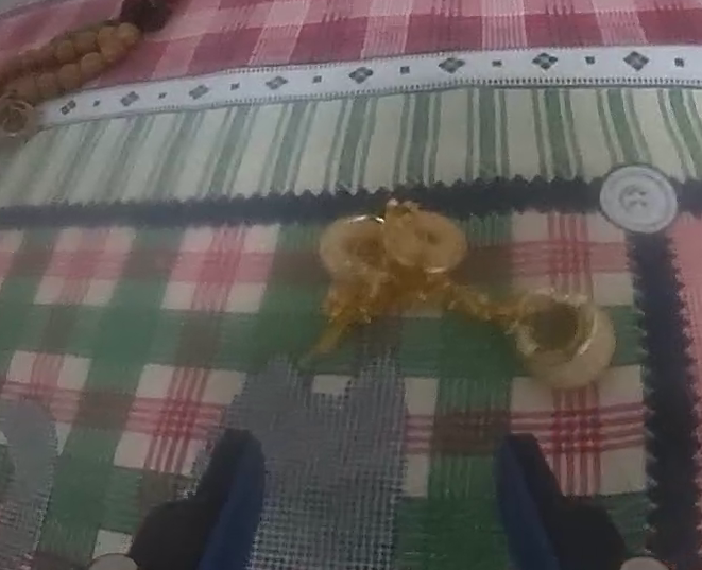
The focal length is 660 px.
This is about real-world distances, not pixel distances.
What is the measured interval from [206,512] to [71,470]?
0.09 metres

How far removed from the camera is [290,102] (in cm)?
22.9

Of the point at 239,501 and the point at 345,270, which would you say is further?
the point at 345,270

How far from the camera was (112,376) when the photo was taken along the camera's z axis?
0.583ft

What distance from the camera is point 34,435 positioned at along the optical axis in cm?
17.1

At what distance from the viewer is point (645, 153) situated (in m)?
0.18

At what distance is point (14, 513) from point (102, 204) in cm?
11.1

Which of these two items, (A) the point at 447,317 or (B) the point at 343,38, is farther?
(B) the point at 343,38

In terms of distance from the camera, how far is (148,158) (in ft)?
0.75

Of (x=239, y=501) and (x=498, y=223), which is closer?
(x=239, y=501)

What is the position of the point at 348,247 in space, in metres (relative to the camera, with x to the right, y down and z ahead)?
(-0.001, -0.010, 0.180)

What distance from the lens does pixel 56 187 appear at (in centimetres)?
23.1

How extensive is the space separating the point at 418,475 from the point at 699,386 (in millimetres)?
72

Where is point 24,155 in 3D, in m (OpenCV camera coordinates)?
(-0.138, -0.054, 0.248)

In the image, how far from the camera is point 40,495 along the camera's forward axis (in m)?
0.16

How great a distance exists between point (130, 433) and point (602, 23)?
218 mm

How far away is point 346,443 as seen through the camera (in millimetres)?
154
